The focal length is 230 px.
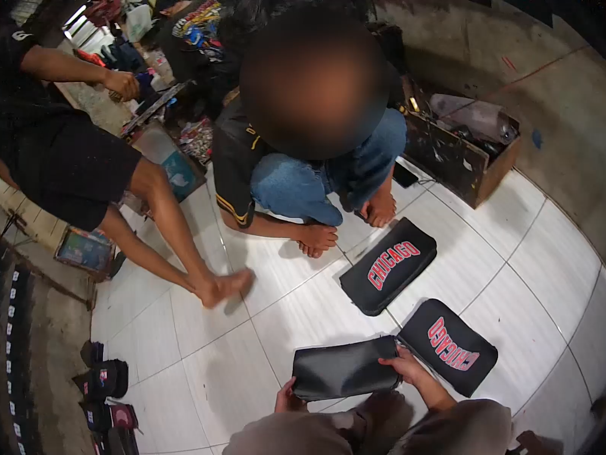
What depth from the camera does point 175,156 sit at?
1262 millimetres

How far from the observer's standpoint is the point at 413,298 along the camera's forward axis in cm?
60.2

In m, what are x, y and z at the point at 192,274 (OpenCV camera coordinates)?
(-0.350, 0.148, 0.672)

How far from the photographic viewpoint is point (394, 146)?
0.47 meters

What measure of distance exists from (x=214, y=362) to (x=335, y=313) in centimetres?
49.7

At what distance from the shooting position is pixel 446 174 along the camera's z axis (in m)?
0.70

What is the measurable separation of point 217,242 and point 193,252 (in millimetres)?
374

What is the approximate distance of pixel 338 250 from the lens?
2.573 feet

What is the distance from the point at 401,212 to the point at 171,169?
136.3cm

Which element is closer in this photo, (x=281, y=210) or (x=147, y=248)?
(x=281, y=210)

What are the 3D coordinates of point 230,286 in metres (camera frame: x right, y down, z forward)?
(-0.249, 0.204, 0.759)

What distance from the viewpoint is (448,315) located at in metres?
0.51

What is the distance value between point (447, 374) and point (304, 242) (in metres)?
0.62

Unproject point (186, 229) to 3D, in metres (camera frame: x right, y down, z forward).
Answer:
(-0.359, 0.004, 0.657)

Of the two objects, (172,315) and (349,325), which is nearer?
(349,325)

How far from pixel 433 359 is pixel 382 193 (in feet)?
1.72

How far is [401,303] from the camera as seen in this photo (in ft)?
2.00

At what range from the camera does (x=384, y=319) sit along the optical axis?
0.60 m

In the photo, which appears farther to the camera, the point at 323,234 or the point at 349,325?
the point at 323,234

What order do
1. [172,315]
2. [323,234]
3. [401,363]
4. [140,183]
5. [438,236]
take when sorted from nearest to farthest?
[401,363]
[140,183]
[438,236]
[323,234]
[172,315]

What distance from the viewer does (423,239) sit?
2.113 ft

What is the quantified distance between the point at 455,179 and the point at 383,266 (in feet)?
1.33

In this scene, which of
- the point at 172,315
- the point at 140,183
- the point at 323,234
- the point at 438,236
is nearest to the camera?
the point at 140,183
